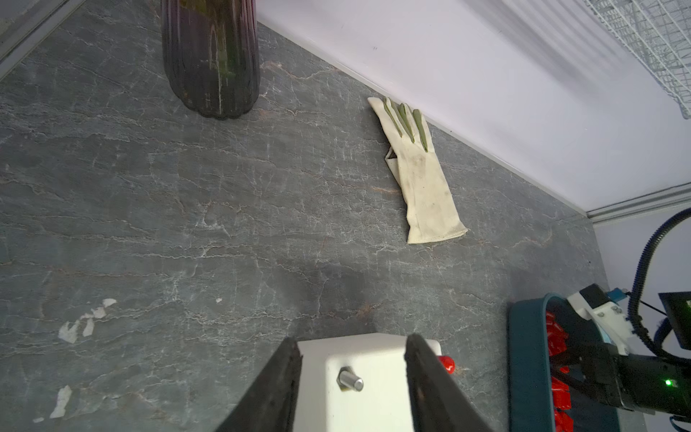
### The spot at (x=433, y=338) is it farther from camera than the spot at (x=348, y=400)?
(a) No (b) Yes
b

### Distance of the spot at (x=372, y=254) from the lens?
(a) 34 centimetres (b) 52 centimetres
a

### How far is the spot at (x=433, y=338) to the spot at (x=359, y=226)?
(a) 18 centimetres (b) 38 centimetres (c) 81 centimetres
a

### Is the spot at (x=189, y=153) less than 39 centimetres out from the lens?
(a) No (b) Yes
b

